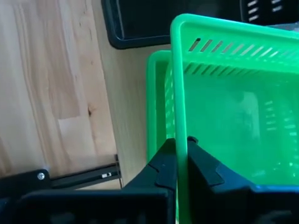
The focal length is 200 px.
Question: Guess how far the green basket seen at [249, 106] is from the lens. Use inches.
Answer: The green basket seen at [249, 106] has a depth from the camera of 7.0in.

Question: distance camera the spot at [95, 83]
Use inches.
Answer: The depth of the spot at [95, 83] is 12.9in.

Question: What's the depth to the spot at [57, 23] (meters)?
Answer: The spot at [57, 23] lies at roughly 0.304m from the camera.

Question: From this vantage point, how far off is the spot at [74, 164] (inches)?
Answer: Looking through the camera, the spot at [74, 164] is about 13.1in away.

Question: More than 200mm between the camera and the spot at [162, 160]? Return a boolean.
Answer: false

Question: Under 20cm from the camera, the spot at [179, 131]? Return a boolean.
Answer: true

